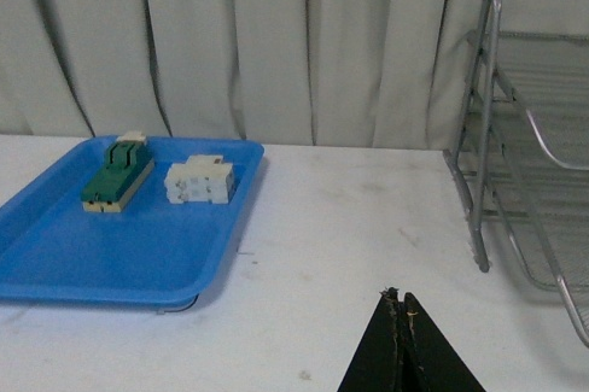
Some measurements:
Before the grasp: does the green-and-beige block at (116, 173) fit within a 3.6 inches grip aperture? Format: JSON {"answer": true}
